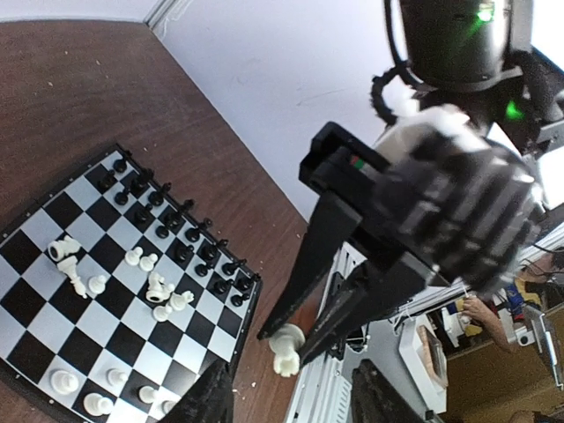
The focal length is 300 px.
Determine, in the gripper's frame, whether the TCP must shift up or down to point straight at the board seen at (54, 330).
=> For pointing at the board seen at (54, 330), the required vertical shift in gripper coordinates is down.
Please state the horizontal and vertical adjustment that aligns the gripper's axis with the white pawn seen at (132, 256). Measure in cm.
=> It's 16.1 centimetres to the left and 5.7 centimetres down in the gripper's frame.
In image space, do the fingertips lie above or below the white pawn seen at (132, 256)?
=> The fingertips appear below the white pawn seen at (132, 256) in the camera image.
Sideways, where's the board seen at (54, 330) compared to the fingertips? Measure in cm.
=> About 19.3 centimetres to the left.
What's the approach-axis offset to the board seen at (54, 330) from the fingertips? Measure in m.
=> That'd be 0.060 metres.
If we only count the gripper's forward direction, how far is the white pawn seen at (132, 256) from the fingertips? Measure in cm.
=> Something like 16.5 centimetres.
